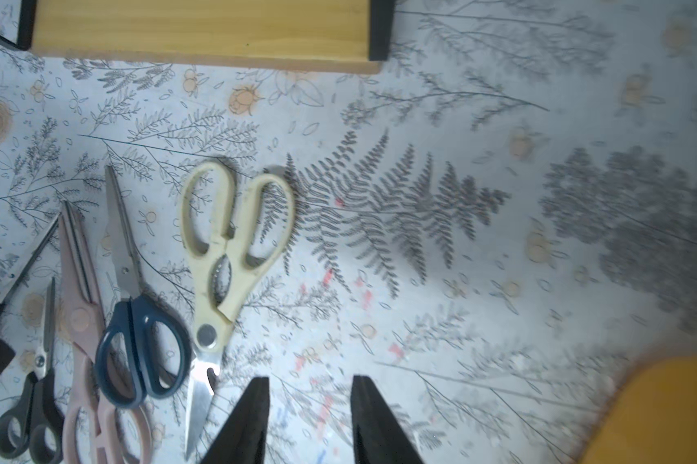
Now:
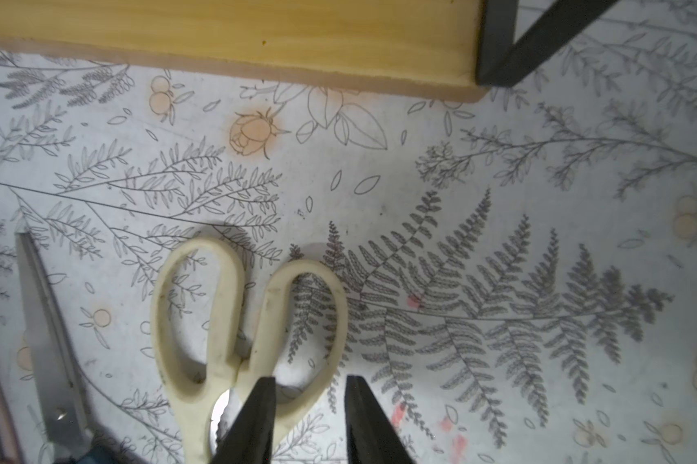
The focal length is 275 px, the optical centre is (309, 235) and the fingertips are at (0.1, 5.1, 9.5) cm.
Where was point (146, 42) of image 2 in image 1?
[181, 48]
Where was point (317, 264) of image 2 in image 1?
[278, 177]
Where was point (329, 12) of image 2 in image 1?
[285, 23]
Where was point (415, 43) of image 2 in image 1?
[335, 38]
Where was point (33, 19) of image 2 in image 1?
[122, 39]
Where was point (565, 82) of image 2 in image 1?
[437, 57]
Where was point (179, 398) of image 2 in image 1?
[193, 257]
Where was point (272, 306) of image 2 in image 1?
[248, 199]
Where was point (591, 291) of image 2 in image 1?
[455, 192]
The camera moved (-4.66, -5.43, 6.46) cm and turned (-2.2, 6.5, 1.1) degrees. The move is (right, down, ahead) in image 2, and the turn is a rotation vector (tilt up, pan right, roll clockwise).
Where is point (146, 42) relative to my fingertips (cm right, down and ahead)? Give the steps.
Same point in image 1: (181, 48)
Lens distortion: small, but non-square pixels can throw off triangulation
Estimated depth: about 11.4 cm
Right of the camera: about -6.8 cm
Down from the camera: about -7.5 cm
From the fingertips = (right, down, depth) - fingertips = (-6.8, -7.5, 11.4) - (0.1, 5.1, 9.5) = (-6.9, -12.6, 1.9) cm
Between the fingers? no
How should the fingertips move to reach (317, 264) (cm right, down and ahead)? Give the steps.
Same point in image 1: (278, 177)
Lens distortion: small, but non-square pixels can throw off triangulation
Estimated depth: about 11.4 cm
Right of the camera = (x - centre x) * depth / focal length = (317 - 309) * 11.4 / 275 = 0.3 cm
Down from the camera = (y - centre y) * depth / focal length = (264 - 235) * 11.4 / 275 = 1.2 cm
From the fingertips = (right, down, depth) - fingertips = (0.3, 1.2, 11.4) - (0.1, 5.1, 9.5) = (0.2, -3.9, 1.9) cm
Between the fingers? no
